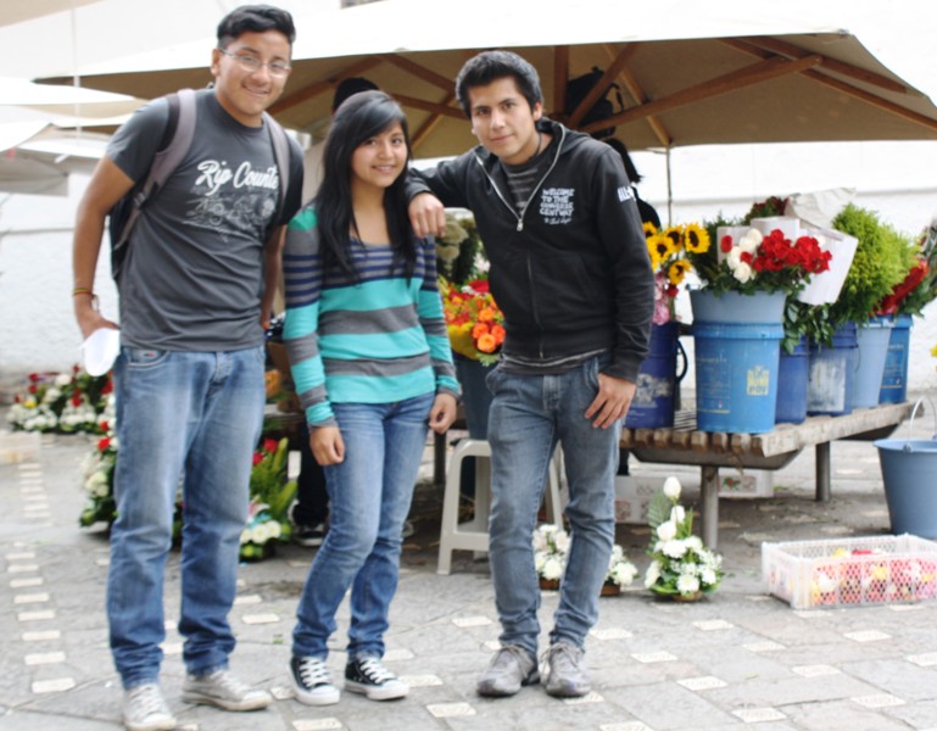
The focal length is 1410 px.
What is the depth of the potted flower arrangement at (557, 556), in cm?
518.8
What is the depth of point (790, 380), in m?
5.746
